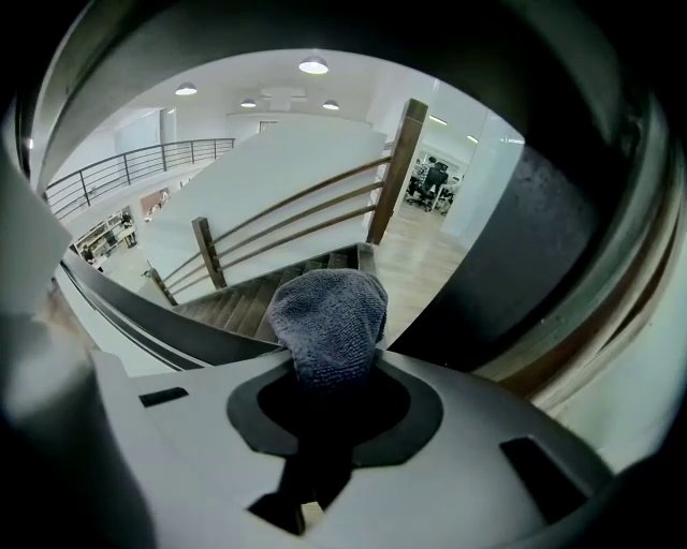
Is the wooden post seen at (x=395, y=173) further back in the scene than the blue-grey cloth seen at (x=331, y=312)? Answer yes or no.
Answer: Yes
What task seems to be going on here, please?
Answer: The gripper seems to be holding or carrying a blue-grey cloth, perhaps to wipe something, though the exact task isn't clear.
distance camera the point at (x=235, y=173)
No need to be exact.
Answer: 1.3 m
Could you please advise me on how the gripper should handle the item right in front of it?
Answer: Hold the soft fabric with a gentle but secure grip so that it doesn't slip or snag.
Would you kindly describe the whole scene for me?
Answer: This is a wide, fisheye-like view inside a bright building with white walls and round ceiling lamps. A staircase with wooden posts and rails is in the middle, with a curved railing on the left and a room with dark chairs on the right. In the foreground, a piece of textured fabric is at the gripper.
